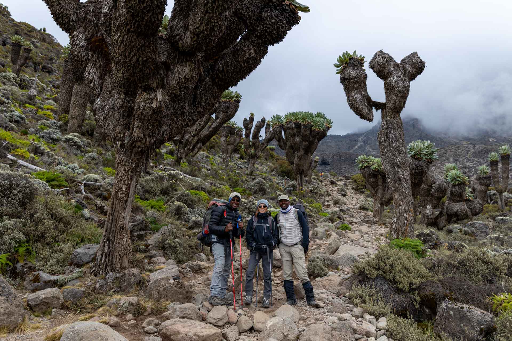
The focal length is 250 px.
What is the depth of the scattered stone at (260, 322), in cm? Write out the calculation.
Edges: (260, 311), (260, 331)
Real size ≈ 32.7 cm
Size in pixels = 331 - 311 = 20 px
Distance = focal length * real size / size in pixels = 250 * 32.7 / 20 = 408.8 cm
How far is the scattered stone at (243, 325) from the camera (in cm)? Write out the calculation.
Edges: (242, 315), (242, 332)
Real size ≈ 27.3 cm
Size in pixels = 332 - 315 = 17 px
Distance = focal length * real size / size in pixels = 250 * 27.3 / 17 = 401.5 cm
